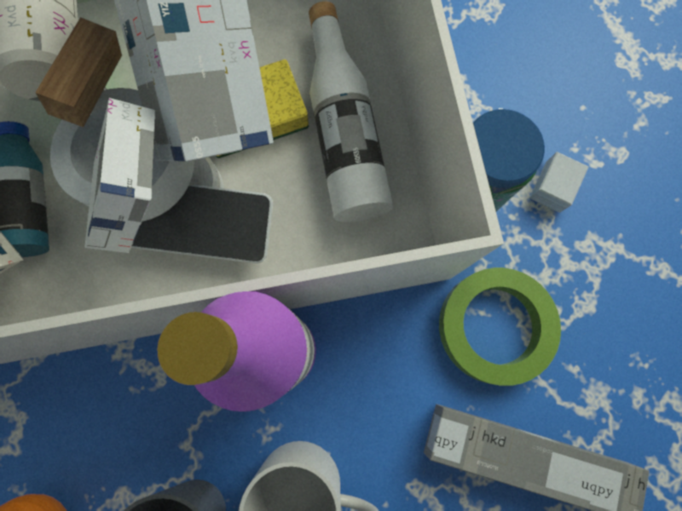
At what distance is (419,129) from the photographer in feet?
1.635

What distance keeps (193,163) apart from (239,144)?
0.355ft

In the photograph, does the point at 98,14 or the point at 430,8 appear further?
the point at 98,14

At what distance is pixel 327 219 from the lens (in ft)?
1.726

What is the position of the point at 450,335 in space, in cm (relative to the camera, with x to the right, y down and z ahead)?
(10.6, 7.7, 48.3)

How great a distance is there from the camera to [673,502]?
477 millimetres

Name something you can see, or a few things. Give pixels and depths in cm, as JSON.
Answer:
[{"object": "block", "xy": [558, 182], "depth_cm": 50.8}, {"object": "phone", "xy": [211, 225], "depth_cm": 48.1}, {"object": "bottle", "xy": [345, 125], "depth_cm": 48.3}]

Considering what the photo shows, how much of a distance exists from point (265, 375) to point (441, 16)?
29.8cm

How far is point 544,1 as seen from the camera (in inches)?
22.91

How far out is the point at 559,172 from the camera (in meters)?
0.510

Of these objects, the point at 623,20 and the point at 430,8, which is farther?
the point at 623,20

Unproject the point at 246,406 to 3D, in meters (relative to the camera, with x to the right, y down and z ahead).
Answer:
(-0.058, 0.093, 0.306)

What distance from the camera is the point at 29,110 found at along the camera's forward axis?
0.548 metres

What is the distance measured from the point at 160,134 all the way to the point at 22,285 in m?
0.252

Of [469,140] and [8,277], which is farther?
[8,277]

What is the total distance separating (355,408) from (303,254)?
0.537ft

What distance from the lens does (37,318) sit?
19.85 inches

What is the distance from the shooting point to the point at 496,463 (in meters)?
0.448
